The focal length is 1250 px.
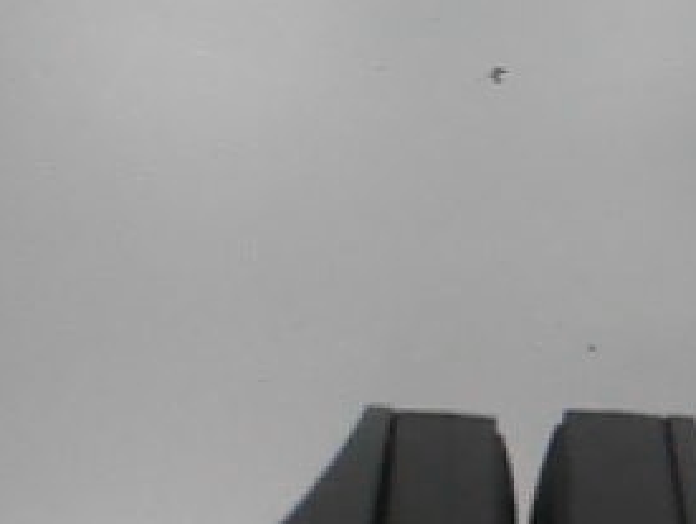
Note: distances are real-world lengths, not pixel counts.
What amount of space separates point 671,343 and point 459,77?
1.640 feet

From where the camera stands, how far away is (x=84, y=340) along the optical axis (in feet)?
3.599

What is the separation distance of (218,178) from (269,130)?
0.365 ft

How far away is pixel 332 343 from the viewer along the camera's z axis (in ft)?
3.818

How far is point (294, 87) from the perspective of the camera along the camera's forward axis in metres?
1.466

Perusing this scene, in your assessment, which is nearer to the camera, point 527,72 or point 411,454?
point 411,454

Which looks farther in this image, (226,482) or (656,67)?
(656,67)

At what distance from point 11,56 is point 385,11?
1.626ft

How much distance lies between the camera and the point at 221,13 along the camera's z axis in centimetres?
158.2

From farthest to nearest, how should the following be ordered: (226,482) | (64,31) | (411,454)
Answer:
(64,31) > (226,482) > (411,454)

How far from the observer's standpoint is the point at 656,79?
5.146 feet

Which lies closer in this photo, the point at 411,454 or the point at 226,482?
the point at 411,454

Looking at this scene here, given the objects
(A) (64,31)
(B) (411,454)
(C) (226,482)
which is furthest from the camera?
(A) (64,31)

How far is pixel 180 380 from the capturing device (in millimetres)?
1078

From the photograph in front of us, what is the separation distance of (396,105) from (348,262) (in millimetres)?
309

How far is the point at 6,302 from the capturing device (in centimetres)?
112.8

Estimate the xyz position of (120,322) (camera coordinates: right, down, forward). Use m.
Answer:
(-0.196, 0.052, 1.123)

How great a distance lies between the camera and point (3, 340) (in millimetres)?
1087

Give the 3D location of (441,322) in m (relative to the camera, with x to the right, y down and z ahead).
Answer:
(0.093, 0.061, 1.243)

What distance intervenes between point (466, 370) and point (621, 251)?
0.804ft

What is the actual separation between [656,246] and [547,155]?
0.586ft

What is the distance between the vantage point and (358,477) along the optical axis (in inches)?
3.99

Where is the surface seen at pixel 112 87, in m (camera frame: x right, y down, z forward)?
(-0.251, -0.189, 1.382)
